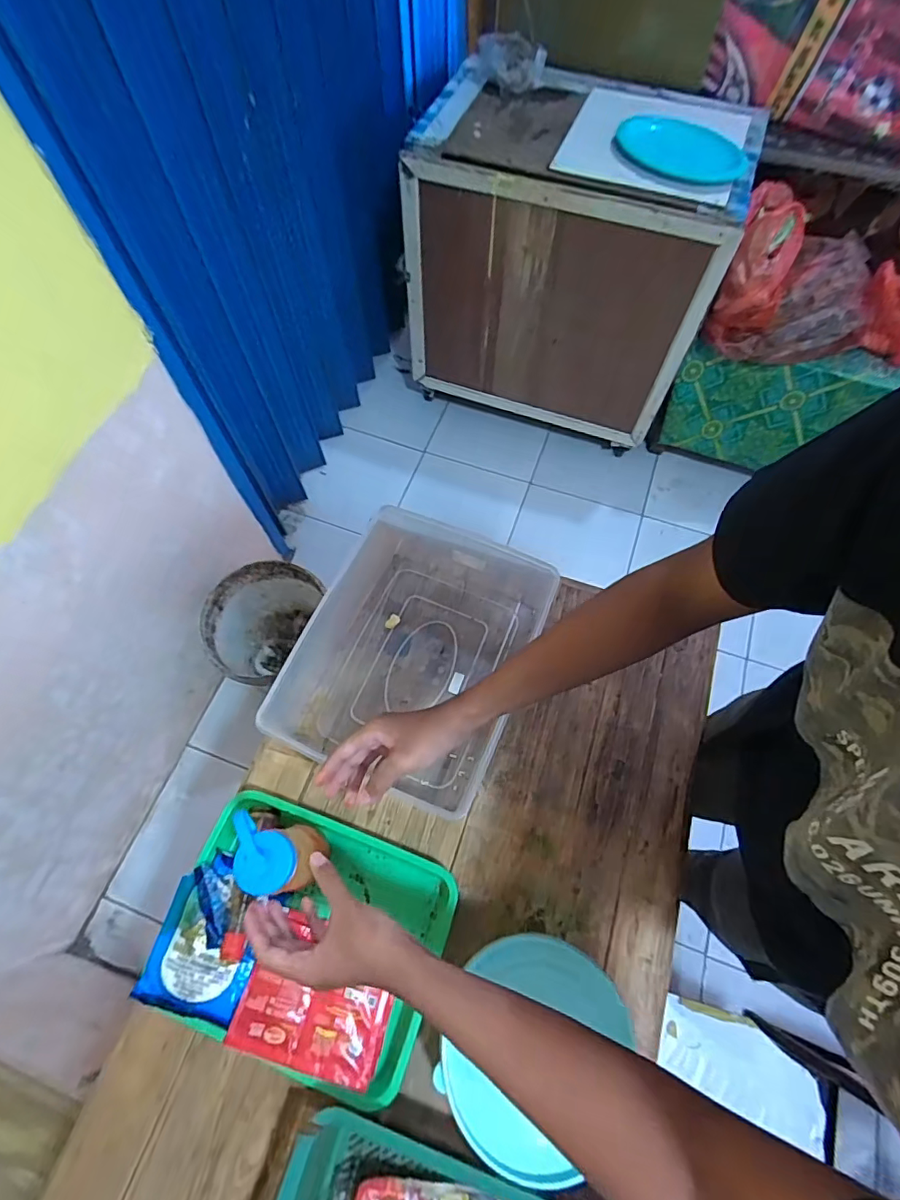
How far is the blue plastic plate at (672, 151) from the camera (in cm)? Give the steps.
Edges: (613, 136), (747, 170)
Real size ≈ 31.1 cm
Apparent size = √((747 - 613)² + (170 - 136)²) = 138 px
Focal length ≈ 520 px
Depth = focal length × real size / apparent size = 520 × 31.1 / 138 = 117.2 cm
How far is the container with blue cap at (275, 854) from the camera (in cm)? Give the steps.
Edges: (234, 854), (328, 854)
Real size ≈ 10.4 cm
Apparent size = 328 - 234 = 94 px
Depth = focal length × real size / apparent size = 520 × 10.4 / 94 = 57.5 cm
